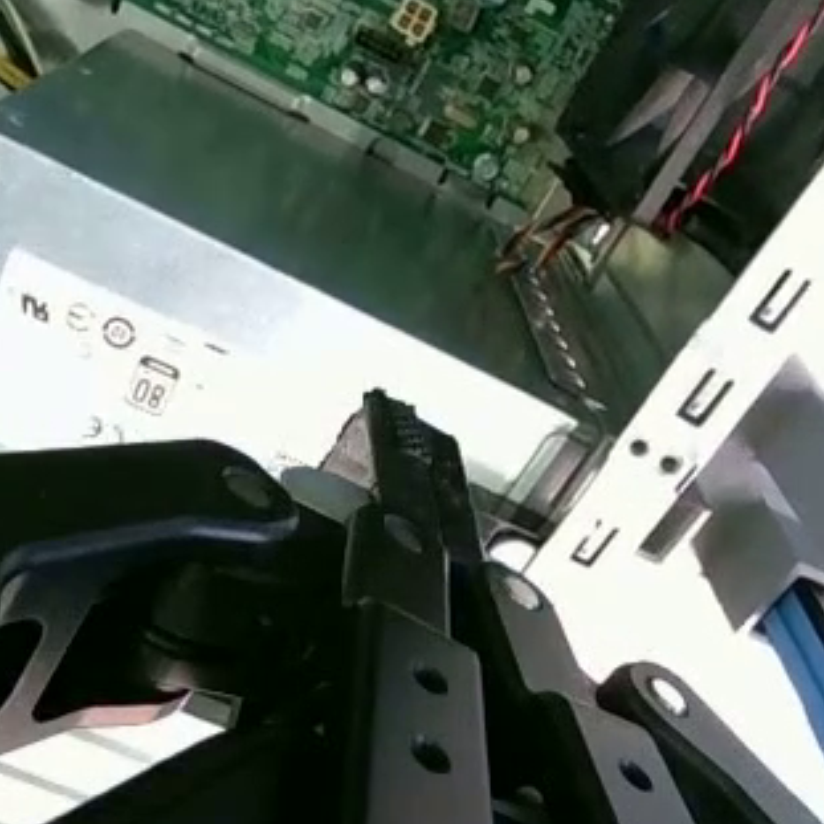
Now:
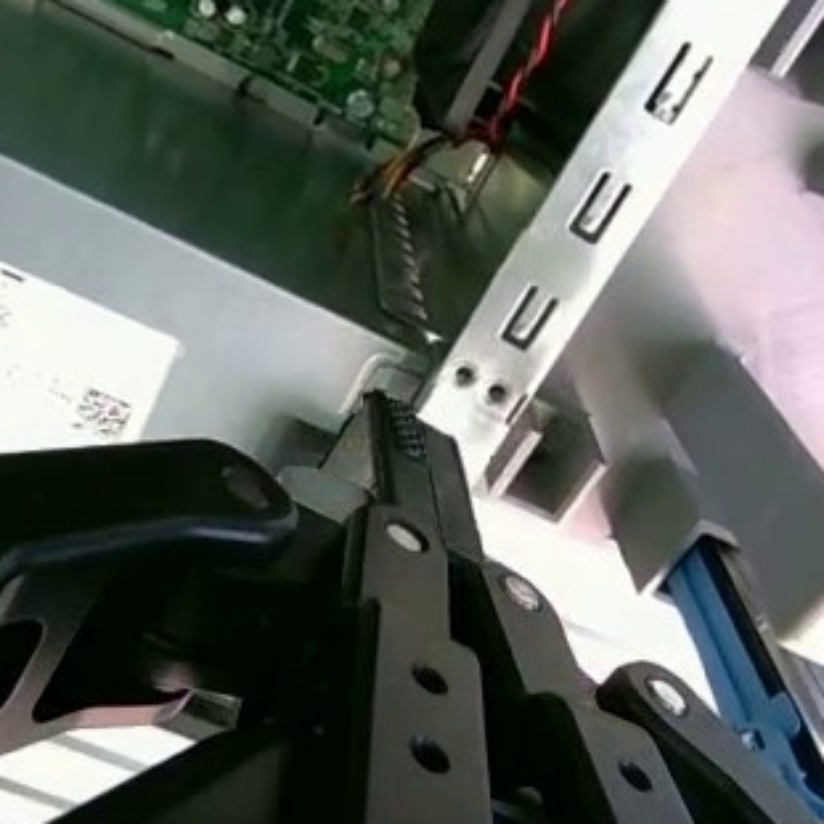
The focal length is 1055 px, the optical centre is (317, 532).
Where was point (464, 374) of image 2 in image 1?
[639, 446]
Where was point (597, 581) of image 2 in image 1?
[686, 617]
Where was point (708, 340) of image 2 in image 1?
[807, 388]
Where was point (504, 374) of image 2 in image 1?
[678, 448]
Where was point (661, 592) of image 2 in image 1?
[756, 631]
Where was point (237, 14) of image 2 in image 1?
[376, 84]
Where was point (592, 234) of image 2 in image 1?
[770, 323]
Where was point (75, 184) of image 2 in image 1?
[280, 266]
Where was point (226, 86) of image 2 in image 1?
[356, 147]
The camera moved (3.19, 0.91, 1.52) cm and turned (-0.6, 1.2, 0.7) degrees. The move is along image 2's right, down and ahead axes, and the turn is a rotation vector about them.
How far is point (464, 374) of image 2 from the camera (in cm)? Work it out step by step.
Same point in image 1: (639, 446)
Lens distortion: small
With the camera's turn undone = (639, 446) rotated by (0.6, -1.2, -0.7) degrees = (614, 432)
Parallax in x = 614 - 464 = 150 px
Pixels from centre = 614 - 317 = 297 px
Depth = (focal length * move right - pixels from centre * move ahead) / parallax = (1055 * 3.19 - 297 * 1.52) / 150 = (3365.45 - 451.44) / 150 = 2914.01 / 150 = 19.4 cm
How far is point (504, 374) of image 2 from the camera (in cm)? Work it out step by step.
Same point in image 1: (678, 448)
Lens distortion: small
With the camera's turn undone = (678, 448) rotated by (0.6, -1.2, -0.7) degrees = (653, 433)
Parallax in x = 653 - 504 = 149 px
Pixels from centre = 653 - 317 = 336 px
Depth = (focal length * move right - pixels from centre * move ahead) / parallax = (1055 * 3.19 - 336 * 1.52) / 149 = (3365.45 - 510.72) / 149 = 2854.73 / 149 = 19.2 cm
